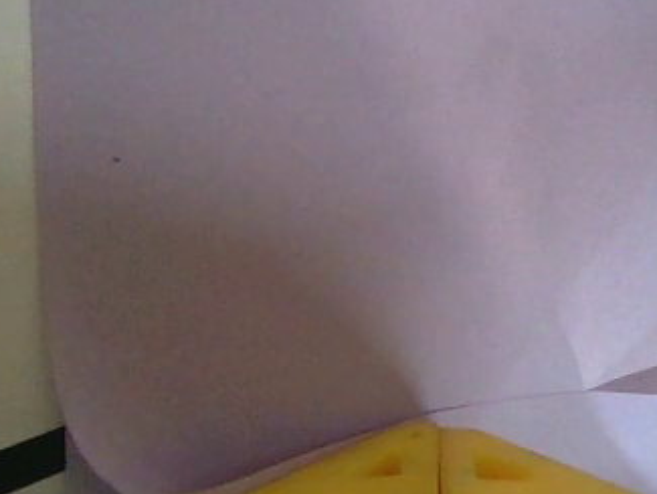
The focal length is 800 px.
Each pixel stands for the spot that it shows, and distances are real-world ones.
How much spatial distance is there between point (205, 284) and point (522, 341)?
0.147ft

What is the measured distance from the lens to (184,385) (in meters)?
0.080

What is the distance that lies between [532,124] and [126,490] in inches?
2.42

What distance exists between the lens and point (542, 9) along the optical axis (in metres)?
0.096

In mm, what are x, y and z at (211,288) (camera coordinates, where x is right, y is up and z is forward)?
(-11, -4, 79)

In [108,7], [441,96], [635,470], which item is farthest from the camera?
[635,470]

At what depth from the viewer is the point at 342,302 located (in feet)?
0.288

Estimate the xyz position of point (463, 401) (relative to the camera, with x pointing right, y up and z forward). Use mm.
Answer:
(17, -19, 99)

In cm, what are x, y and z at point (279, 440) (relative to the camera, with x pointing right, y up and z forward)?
(-0.5, -2.0, 8.6)

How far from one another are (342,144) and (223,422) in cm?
3.0

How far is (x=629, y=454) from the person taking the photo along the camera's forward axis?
11.9 cm

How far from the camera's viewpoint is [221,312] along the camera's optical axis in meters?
0.080

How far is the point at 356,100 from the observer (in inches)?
3.32

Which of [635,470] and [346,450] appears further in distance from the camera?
[635,470]

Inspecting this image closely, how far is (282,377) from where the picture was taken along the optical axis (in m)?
0.085

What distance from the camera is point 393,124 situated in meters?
0.087

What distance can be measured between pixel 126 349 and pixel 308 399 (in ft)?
0.069

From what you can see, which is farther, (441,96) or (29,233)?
(441,96)

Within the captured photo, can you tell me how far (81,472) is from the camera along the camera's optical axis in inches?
2.99

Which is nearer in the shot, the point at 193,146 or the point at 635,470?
the point at 193,146

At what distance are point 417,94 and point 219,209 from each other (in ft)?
0.086

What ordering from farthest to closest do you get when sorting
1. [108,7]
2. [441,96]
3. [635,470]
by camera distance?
[635,470] → [441,96] → [108,7]
